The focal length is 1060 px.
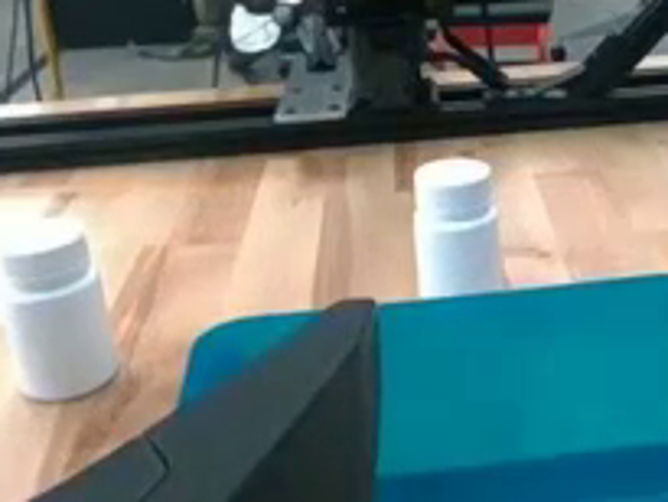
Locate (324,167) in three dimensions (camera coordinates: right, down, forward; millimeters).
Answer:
(-5, -70, 891)

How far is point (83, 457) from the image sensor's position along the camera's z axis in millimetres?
547

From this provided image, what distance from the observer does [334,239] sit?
0.763 meters

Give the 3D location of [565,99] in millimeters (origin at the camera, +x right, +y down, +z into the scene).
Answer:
(217, -141, 959)

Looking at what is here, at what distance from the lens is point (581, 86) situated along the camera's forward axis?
3.171 ft

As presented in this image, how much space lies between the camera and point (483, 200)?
55.2cm

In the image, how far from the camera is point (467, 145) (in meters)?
0.933

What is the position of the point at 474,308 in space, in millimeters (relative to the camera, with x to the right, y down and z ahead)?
(61, 24, 451)

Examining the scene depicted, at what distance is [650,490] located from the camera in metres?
0.461

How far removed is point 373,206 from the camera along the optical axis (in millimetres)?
806

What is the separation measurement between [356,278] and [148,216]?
20.6 centimetres

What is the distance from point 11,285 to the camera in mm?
574

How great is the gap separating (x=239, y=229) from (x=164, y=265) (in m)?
0.066

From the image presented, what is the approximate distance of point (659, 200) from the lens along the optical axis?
2.586 feet

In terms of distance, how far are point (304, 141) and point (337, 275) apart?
0.283 m

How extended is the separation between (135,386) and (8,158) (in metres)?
0.460
